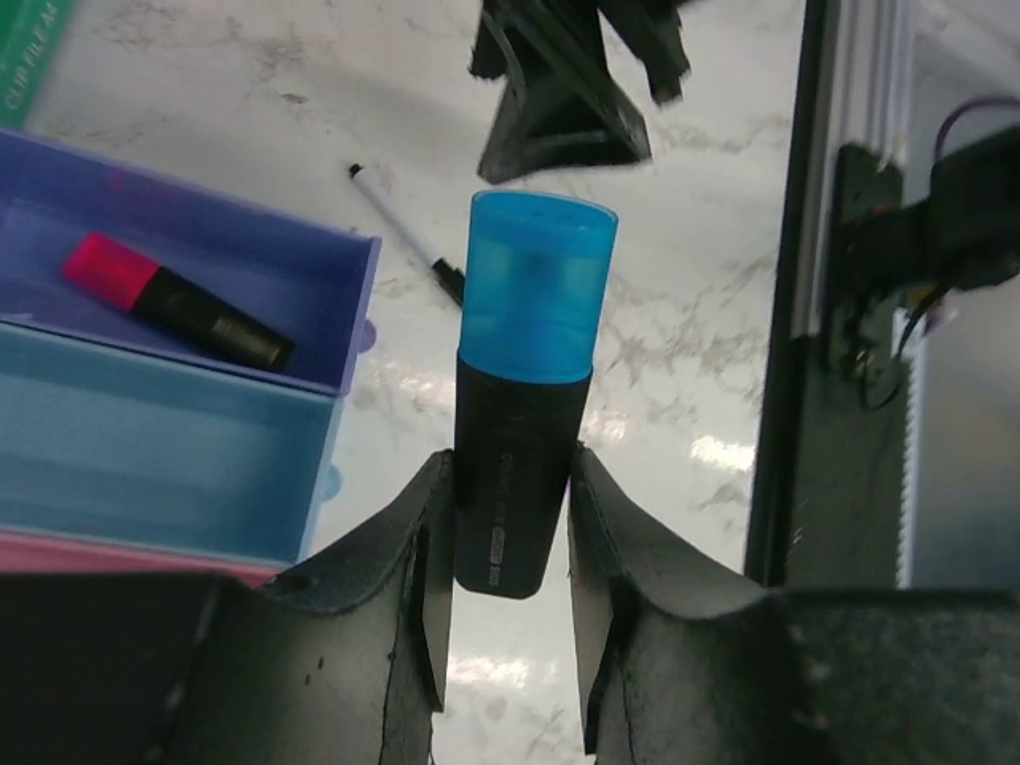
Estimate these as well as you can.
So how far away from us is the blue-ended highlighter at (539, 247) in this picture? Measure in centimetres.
10.7 cm

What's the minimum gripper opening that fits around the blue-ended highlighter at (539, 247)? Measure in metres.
0.026 m

